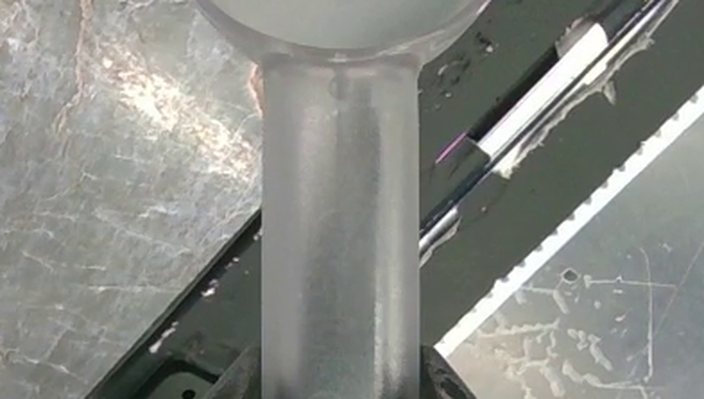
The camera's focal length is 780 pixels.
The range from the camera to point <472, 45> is 31.4 centimeters.
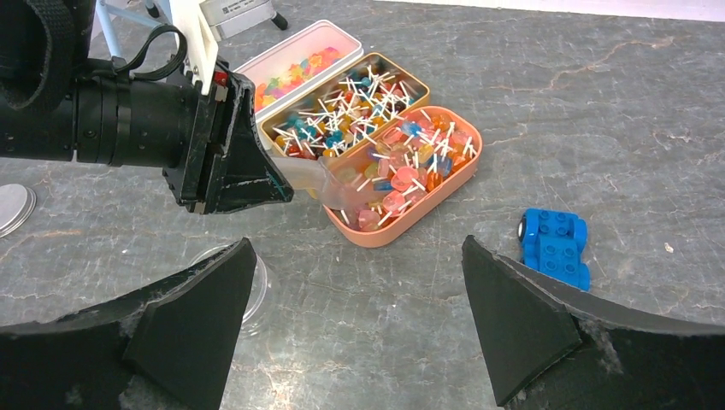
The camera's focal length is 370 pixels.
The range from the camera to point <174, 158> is 24.1 centimeters.
